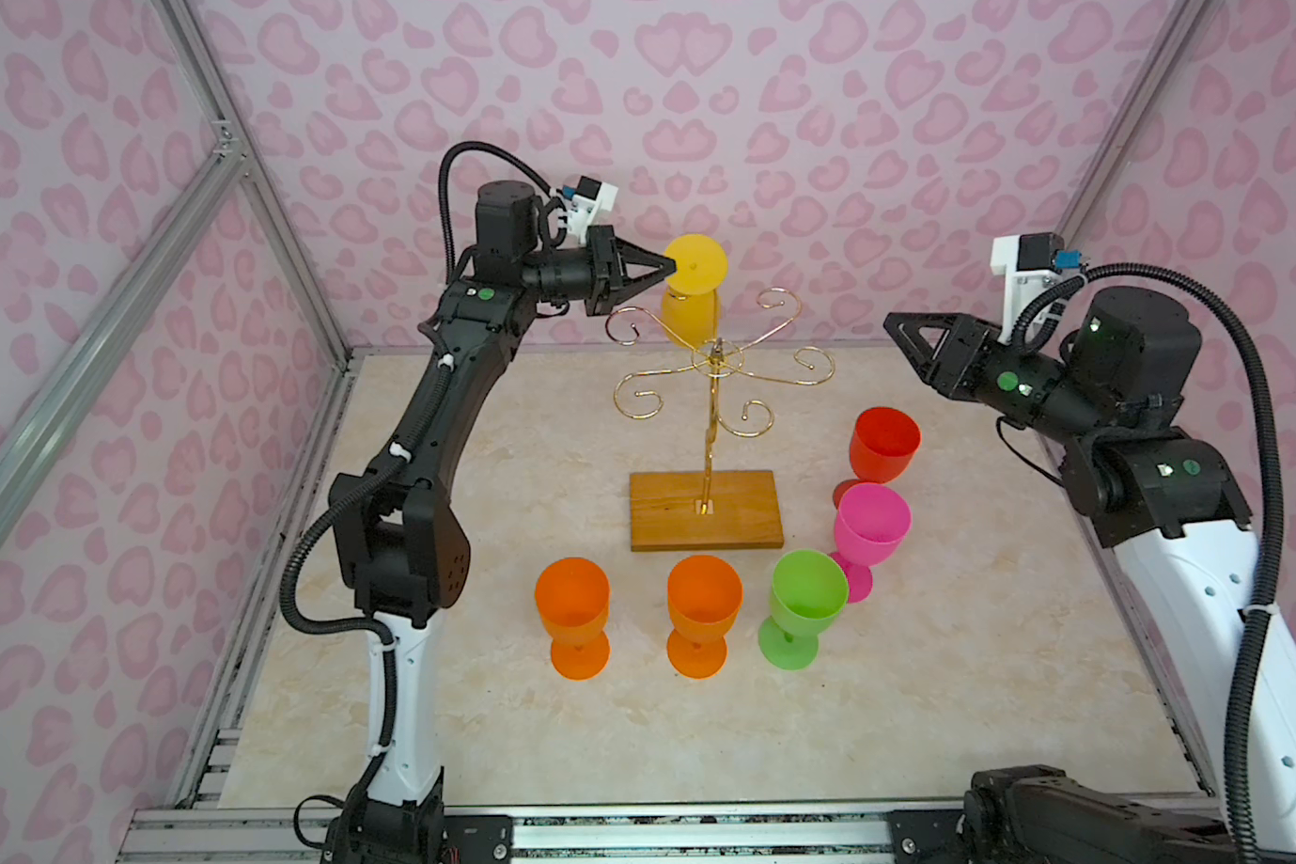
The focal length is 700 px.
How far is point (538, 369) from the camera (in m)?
1.208
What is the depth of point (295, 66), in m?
0.890
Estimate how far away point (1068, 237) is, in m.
1.067
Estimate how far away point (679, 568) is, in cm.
78.7
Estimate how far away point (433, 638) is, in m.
0.619
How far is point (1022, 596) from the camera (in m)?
0.939
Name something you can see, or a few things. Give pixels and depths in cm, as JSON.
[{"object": "red wine glass", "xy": [882, 442], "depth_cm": 91.6}, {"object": "green wine glass", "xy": [808, 594], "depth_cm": 82.3}, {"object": "pink wine glass", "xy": [870, 526], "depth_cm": 82.0}, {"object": "aluminium frame left horizontal bar", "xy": [191, 212], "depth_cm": 83.3}]
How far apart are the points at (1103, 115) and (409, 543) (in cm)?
102.8
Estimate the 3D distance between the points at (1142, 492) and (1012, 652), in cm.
52.9
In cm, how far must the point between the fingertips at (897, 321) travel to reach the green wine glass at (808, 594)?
34.4
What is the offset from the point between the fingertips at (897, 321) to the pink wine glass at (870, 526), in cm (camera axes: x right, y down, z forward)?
2.7, 21.9, 16.1
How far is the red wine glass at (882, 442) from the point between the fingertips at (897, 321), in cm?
29.5
